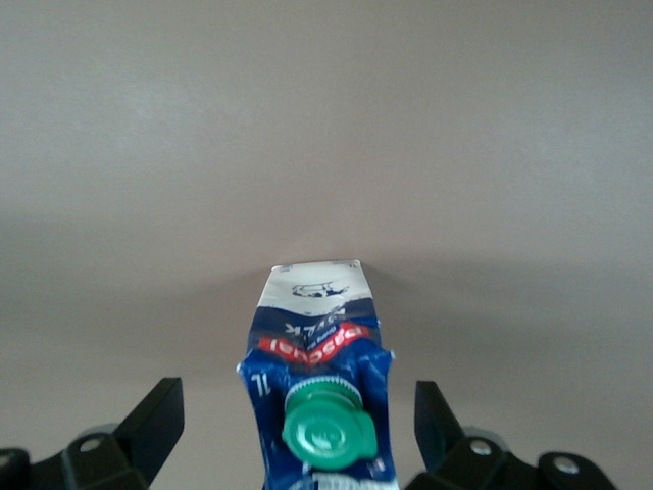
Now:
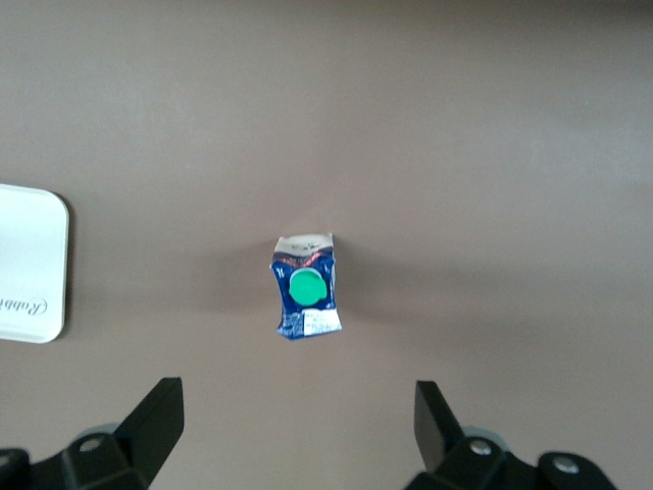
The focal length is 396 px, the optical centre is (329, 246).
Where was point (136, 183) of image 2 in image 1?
[35, 171]
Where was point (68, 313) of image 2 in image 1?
out of view
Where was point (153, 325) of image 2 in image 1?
[67, 402]
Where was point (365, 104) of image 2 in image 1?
[423, 44]
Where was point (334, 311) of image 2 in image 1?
[390, 483]
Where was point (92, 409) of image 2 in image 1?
out of view
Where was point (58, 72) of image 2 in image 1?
out of view
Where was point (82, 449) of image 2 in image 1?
on the gripper
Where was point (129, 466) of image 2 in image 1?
on the gripper
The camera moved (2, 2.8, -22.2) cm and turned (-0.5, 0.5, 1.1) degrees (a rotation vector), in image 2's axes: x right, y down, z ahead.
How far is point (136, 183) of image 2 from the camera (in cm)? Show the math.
Match in image 1: (35, 171)
Lens distortion: small
Corrected for the turn = (35, 171) rotated by (0.5, -0.5, -1.1) degrees = (28, 173)
Disparity in x = 28 - 136 = -108 px
Pixels from centre = 28 - 329 = -301 px
Depth = (focal length * move right - pixels from centre * move ahead) / disparity = (396 * 2 - (-301) * (-22.2)) / (-108) = (792 - 6682.2) / (-108) = -5890.2 / (-108) = 54.5 cm
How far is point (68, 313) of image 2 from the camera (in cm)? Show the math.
Match in image 1: out of view, so can't triangulate
Depth by eye: about 57.1 cm
